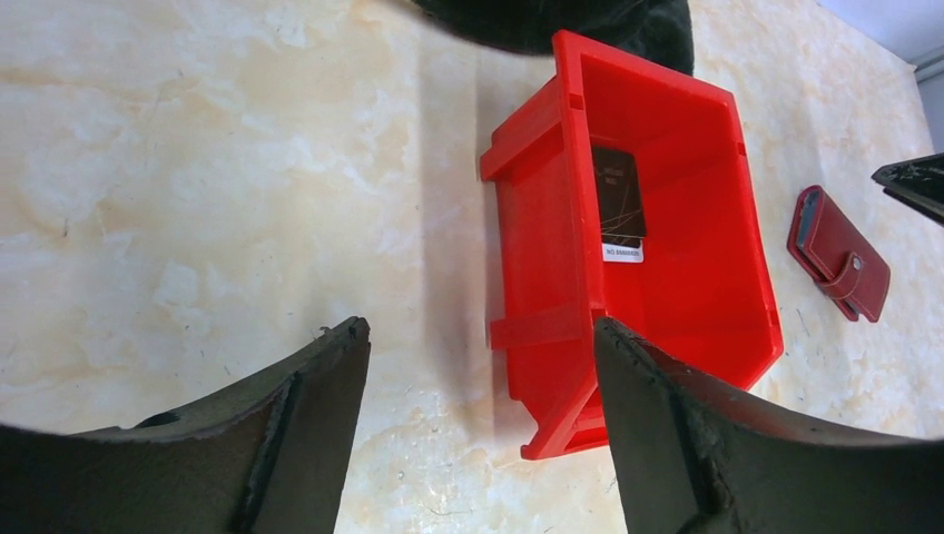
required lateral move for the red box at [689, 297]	right
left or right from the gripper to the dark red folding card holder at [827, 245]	right
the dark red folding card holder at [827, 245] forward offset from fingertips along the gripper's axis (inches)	7.5
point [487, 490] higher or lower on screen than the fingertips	lower
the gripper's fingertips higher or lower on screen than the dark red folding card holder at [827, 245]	lower
